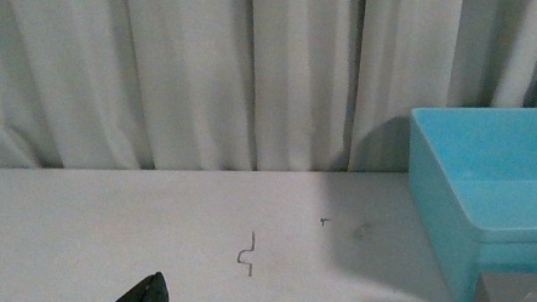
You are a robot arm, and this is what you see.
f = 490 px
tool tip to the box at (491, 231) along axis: 9 inches
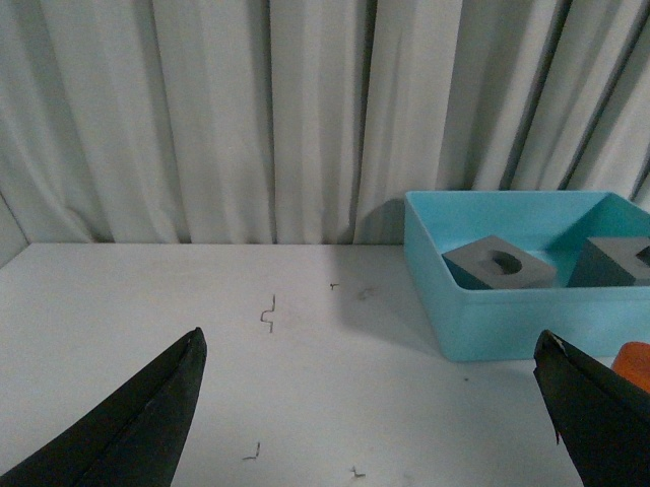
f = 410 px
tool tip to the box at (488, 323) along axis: 9 inches
